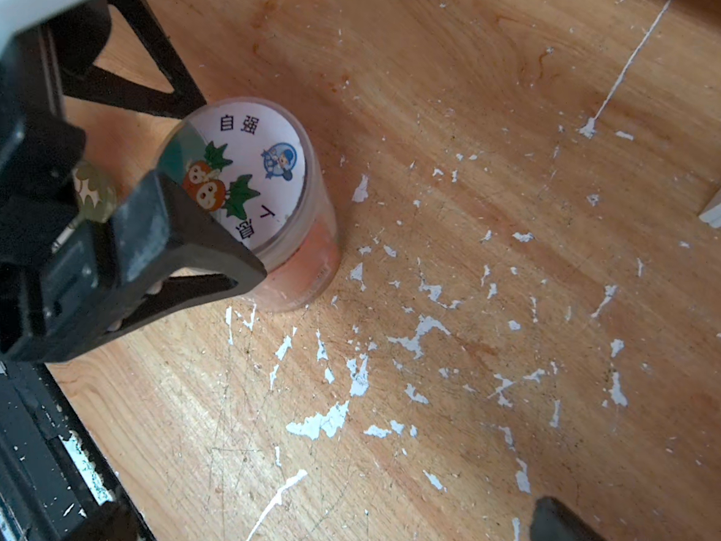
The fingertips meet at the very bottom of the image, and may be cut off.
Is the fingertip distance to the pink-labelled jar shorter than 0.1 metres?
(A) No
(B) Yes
(A) No

